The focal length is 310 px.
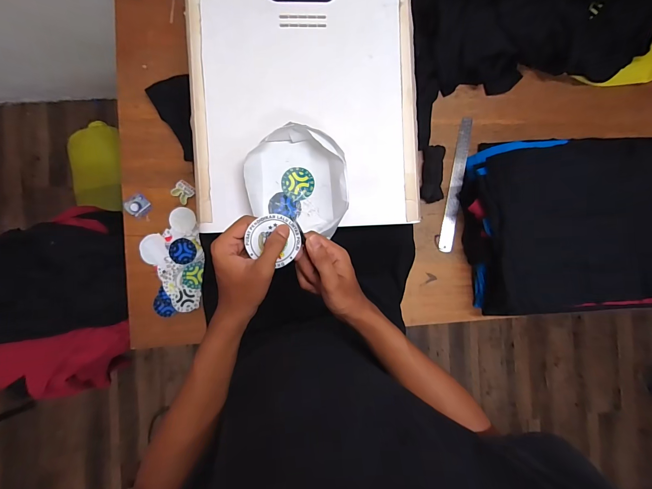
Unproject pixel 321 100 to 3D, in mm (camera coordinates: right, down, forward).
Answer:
(-9, -259, 566)

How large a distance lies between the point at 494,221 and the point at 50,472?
2.13 metres

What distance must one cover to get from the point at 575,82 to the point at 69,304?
4.503ft

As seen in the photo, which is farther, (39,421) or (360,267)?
(39,421)

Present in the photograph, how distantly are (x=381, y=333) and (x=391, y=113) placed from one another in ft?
1.28

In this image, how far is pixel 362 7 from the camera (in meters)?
0.56

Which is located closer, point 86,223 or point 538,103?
point 538,103

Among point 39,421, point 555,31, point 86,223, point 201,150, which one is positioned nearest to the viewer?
point 201,150

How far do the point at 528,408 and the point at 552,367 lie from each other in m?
0.24

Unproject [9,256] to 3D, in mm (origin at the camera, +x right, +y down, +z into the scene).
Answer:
(-813, 32, 808)

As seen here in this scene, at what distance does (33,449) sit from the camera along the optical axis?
4.565 ft

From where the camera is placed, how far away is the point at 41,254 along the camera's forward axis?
798 millimetres

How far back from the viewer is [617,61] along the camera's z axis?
2.425ft

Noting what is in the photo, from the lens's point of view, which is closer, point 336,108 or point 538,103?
point 336,108

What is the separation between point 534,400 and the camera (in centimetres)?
159.6

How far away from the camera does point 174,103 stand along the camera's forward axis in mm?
682

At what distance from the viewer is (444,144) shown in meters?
0.74

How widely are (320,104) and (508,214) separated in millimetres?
428

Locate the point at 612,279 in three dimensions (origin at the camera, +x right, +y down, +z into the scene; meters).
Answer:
(0.644, 0.078, 0.707)

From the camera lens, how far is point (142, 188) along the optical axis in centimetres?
68.6

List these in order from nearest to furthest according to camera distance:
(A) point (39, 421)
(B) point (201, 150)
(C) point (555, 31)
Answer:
(B) point (201, 150), (C) point (555, 31), (A) point (39, 421)

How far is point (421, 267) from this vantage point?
745mm

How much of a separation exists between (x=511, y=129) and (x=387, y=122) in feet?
1.31
